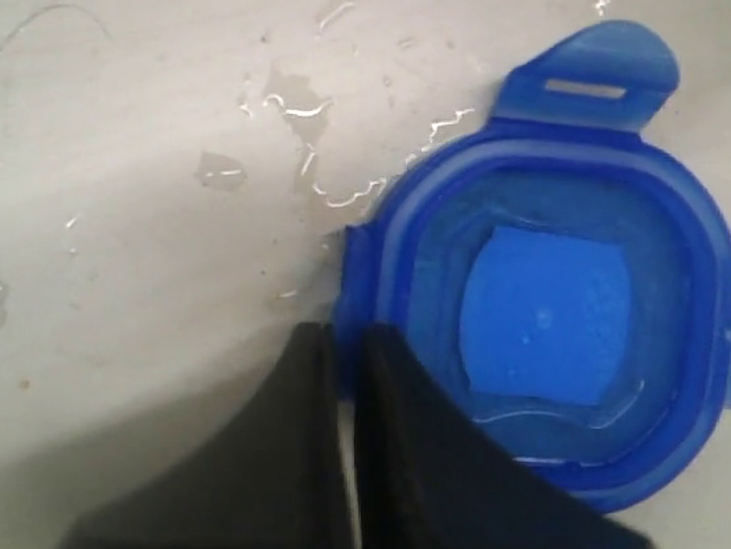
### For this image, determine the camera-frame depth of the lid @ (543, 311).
14.0 cm

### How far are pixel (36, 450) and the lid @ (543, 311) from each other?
10.8 cm

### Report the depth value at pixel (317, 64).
13.5 cm

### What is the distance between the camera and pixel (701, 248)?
14.1 cm

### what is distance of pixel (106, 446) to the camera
13.5 cm

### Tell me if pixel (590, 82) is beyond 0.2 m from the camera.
no

